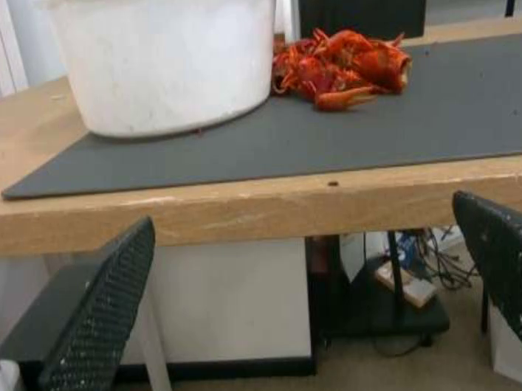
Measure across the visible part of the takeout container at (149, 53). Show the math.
Real size ≈ 17.5 cm
Edges: (67, 68), (272, 33)
Size in the image = √((272 - 67)² + (68 - 33)²) = 208 px
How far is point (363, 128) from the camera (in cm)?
26.1
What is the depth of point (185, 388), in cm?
111.6
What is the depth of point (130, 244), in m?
0.098
